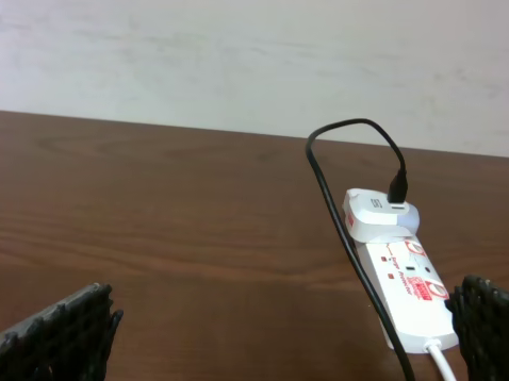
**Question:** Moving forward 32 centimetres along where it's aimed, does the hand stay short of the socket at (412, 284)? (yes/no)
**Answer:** no

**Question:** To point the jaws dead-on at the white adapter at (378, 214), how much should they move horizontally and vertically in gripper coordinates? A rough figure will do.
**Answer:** right 10 centimetres; down 10 centimetres

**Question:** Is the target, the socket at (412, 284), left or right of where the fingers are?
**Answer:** right

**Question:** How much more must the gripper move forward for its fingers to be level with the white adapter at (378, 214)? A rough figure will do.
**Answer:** 23 centimetres

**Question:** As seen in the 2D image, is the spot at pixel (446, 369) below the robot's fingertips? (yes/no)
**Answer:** yes

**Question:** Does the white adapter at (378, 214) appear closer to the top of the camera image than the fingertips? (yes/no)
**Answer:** yes

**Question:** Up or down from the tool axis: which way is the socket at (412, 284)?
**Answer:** down

